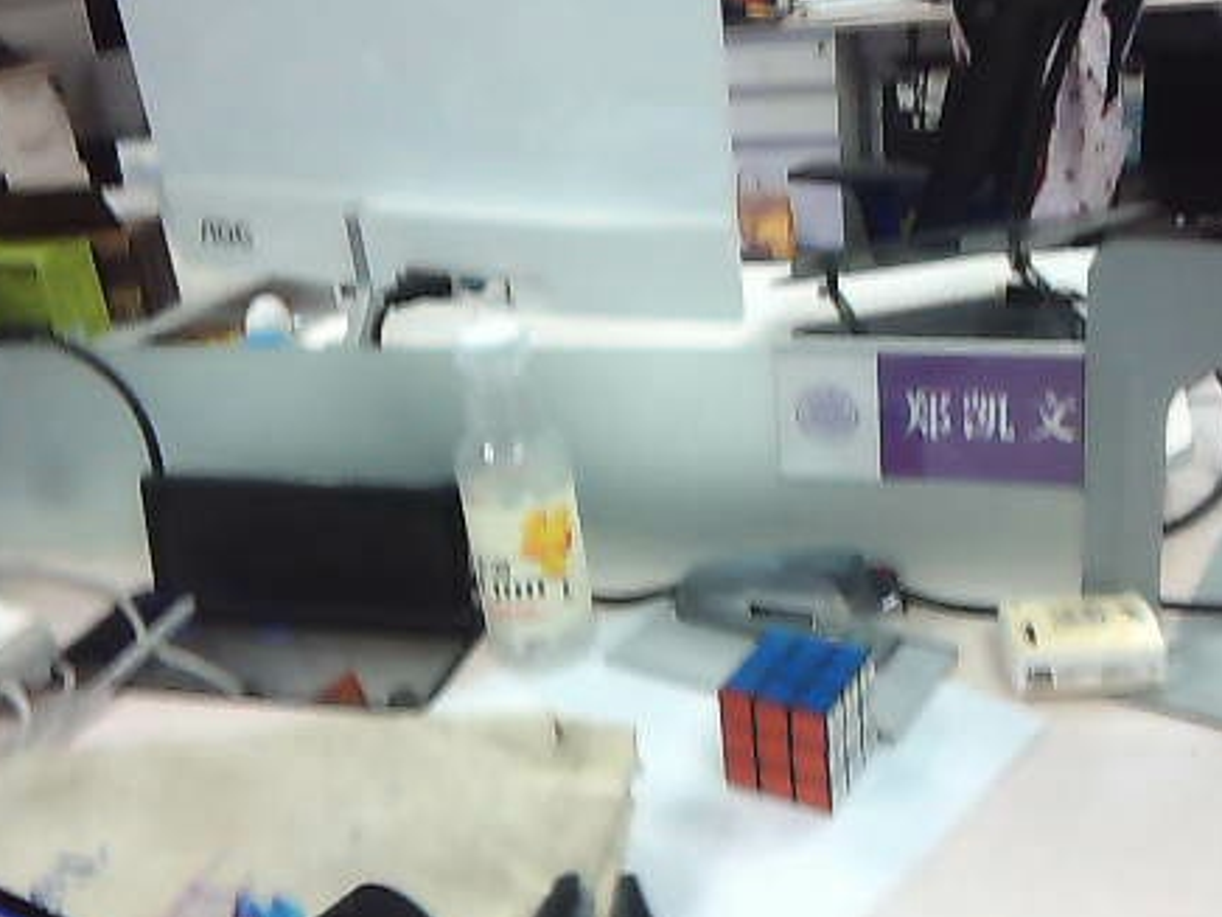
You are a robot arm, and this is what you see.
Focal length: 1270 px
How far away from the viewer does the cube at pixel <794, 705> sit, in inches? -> Somewhere near 23.6 inches.
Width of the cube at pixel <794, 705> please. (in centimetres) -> It's about 8.3 centimetres across.
